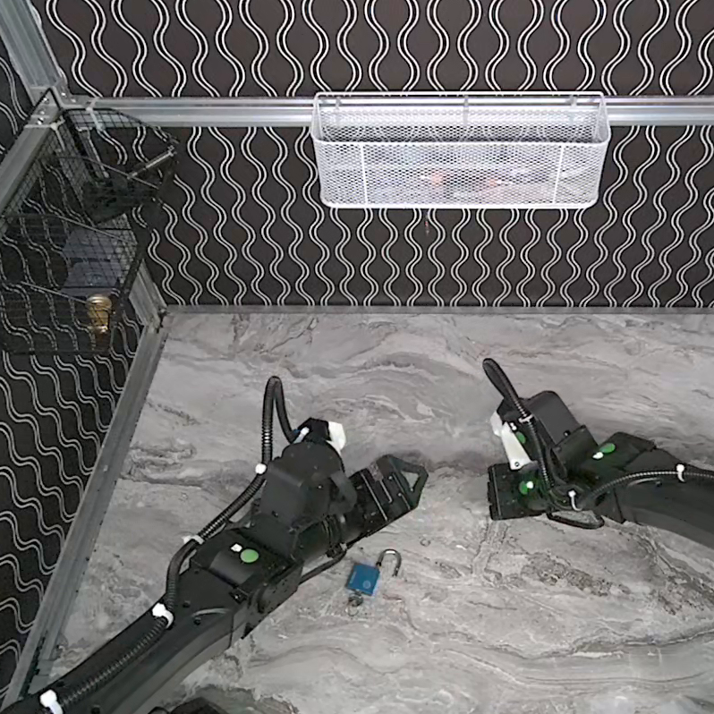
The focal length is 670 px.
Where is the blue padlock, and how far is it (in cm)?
(363, 579), 90.2 cm
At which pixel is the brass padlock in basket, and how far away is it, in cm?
(99, 305), 82.2 cm
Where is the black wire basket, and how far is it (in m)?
(54, 269), 0.945 m
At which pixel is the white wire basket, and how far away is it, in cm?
(546, 157), 95.8 cm
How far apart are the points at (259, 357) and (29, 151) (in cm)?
44.7
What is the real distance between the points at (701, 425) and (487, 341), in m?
0.380
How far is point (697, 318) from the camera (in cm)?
121.6
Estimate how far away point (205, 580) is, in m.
0.565
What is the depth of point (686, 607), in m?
0.888
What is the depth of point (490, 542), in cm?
94.4
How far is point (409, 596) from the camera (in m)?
0.896
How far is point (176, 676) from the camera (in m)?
0.517
